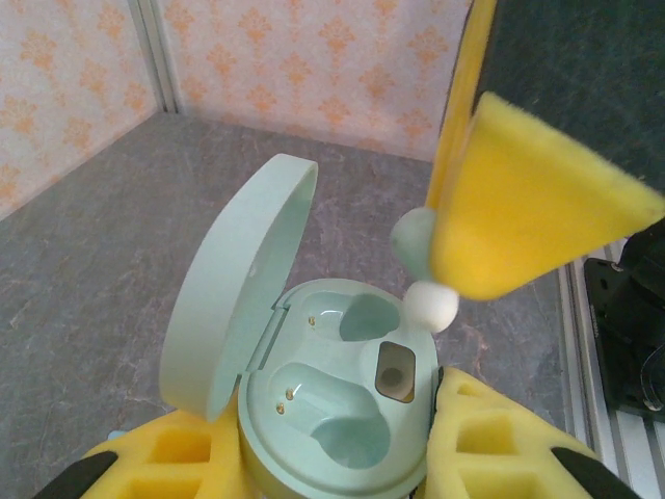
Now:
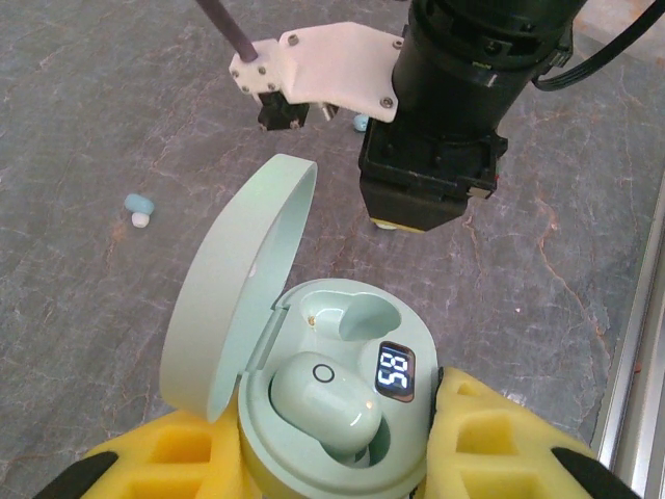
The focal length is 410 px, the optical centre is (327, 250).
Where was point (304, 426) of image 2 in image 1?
moved
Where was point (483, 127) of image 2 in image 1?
moved
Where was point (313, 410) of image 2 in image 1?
moved
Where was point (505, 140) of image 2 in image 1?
moved
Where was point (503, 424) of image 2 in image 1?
on the gripper
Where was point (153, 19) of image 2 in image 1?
[106, 251]
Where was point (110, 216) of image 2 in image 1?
hidden
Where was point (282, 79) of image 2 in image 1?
hidden
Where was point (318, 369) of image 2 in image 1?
moved
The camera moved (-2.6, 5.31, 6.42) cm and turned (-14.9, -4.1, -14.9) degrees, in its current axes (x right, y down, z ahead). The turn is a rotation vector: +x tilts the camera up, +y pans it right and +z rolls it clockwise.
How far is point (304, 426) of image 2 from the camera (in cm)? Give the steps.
Same point in image 1: it moved, so can't triangulate
Estimated depth ≈ 7.0 cm
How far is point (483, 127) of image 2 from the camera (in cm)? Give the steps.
Same point in image 1: it moved, so can't triangulate
Estimated depth ≈ 18.3 cm
